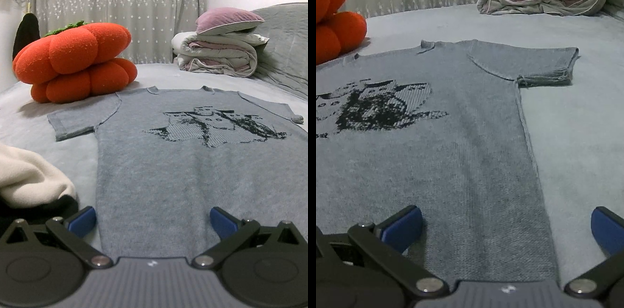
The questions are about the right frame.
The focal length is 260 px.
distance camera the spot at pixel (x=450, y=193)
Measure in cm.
15.8 cm
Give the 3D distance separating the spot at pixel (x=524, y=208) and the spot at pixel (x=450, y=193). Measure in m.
0.046 m
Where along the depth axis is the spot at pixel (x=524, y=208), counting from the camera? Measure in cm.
14.2 cm
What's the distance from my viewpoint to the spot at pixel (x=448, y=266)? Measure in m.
0.117 m
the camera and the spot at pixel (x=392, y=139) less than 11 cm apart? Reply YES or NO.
NO
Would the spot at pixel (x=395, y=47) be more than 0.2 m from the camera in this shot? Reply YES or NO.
YES
